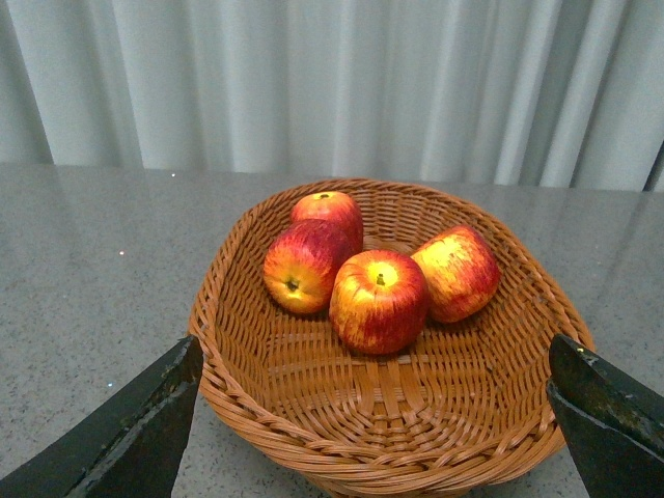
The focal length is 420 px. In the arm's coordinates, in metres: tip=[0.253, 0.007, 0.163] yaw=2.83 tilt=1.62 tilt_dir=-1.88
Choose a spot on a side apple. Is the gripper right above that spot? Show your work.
Side apple: at (305, 256)
Going straight down, the gripper lands: below the image
Offset right in the image: about -0.026 m
Offset up in the image: about 0.185 m
Image right, in the arm's axes = (cos(yaw), sin(yaw)) = (cos(2.83), sin(2.83)) = (-0.952, 0.307)
Image up, in the arm's axes = (-sin(yaw), cos(yaw)) = (-0.307, -0.952)
Move = offset right * image right + offset up * image up = -0.026 * (-0.952, 0.307) + 0.185 * (-0.307, -0.952) = (-0.032, -0.184) m
Target = tip + move = (0.253, 0.007) + (-0.032, -0.184) = (0.221, -0.177) m
Distance to move = sqrt((-0.032)^2 + (-0.184)^2) = 0.187 m
Lined up (within 0.02 m)? 0.187 >= 0.02, so no
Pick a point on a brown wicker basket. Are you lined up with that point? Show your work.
Brown wicker basket: at (448, 417)
Going straight down, the gripper lands: below the image
Offset right in the image: about 0.067 m
Offset up in the image: about 0.096 m
Image right, in the arm's axes = (cos(yaw), sin(yaw)) = (cos(2.83), sin(2.83)) = (-0.952, 0.307)
Image up, in the arm's axes = (-sin(yaw), cos(yaw)) = (-0.307, -0.952)
Move = offset right * image right + offset up * image up = 0.067 * (-0.952, 0.307) + 0.096 * (-0.307, -0.952) = (-0.093, -0.071) m
Target = tip + move = (0.253, 0.007) + (-0.093, -0.071) = (0.160, -0.064) m
Distance to move = sqrt((-0.093)^2 + (-0.071)^2) = 0.117 m
Lined up (within 0.02 m)? 0.117 >= 0.02, so no
